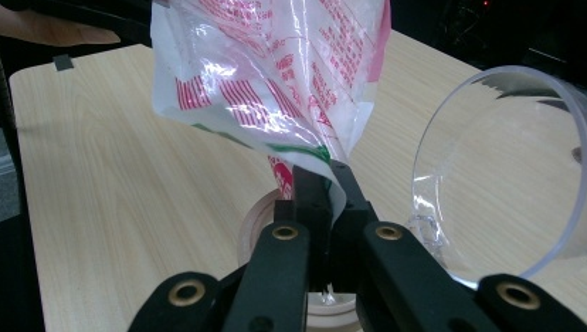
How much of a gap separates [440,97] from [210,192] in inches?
13.05

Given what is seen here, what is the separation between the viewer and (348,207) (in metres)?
0.079

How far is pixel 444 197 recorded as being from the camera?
15.1 cm

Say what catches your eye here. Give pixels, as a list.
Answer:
- jar [502, 170]

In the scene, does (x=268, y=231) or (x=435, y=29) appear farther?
(x=435, y=29)

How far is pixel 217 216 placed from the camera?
271mm

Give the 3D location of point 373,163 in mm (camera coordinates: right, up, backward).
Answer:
(84, 2, -324)

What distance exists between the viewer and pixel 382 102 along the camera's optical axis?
1.326ft

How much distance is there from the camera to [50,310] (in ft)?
0.692

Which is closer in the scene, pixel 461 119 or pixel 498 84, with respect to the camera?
pixel 498 84

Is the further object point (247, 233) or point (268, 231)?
point (247, 233)

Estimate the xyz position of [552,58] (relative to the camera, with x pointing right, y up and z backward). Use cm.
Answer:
(139.8, 57.9, -166.0)

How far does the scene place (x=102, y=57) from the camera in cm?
45.8

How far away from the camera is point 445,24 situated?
1.629 metres

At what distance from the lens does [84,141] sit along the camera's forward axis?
33.0 cm

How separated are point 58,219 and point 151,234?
0.084 metres

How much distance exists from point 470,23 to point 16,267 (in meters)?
2.068

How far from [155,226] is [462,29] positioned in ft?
6.459
